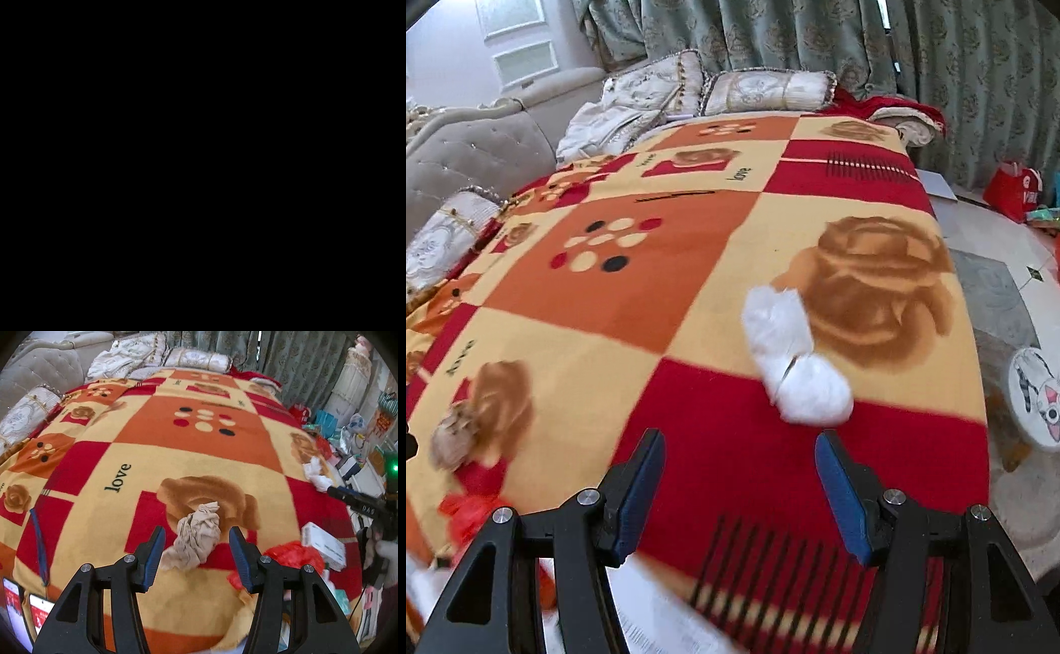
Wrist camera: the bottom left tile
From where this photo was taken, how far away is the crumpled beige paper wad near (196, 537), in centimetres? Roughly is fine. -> 15 cm
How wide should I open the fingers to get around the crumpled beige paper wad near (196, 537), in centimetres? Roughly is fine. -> 4 cm
